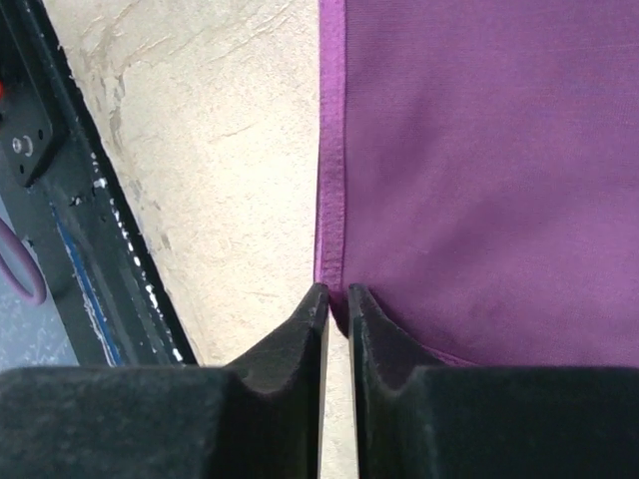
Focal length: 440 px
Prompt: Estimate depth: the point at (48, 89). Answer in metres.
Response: 0.273 metres

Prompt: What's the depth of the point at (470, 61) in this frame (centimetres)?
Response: 12.5 centimetres

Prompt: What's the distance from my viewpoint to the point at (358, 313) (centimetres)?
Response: 11.3 centimetres

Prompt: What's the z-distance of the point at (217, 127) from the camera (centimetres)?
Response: 19.7 centimetres

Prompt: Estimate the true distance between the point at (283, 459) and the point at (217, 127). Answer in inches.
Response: 6.5 inches

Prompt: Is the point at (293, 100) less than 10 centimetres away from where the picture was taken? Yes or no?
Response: No

